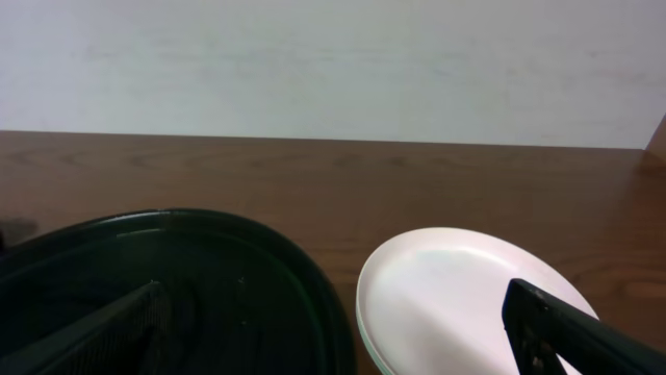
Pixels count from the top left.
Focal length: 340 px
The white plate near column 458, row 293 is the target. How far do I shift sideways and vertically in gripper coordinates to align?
right: 11.7 cm / down: 14.7 cm
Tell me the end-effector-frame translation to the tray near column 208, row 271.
left: 12.0 cm / down: 14.1 cm / forward: 19.2 cm
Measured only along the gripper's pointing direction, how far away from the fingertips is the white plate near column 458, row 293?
17.0 cm
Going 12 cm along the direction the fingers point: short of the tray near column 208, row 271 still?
yes
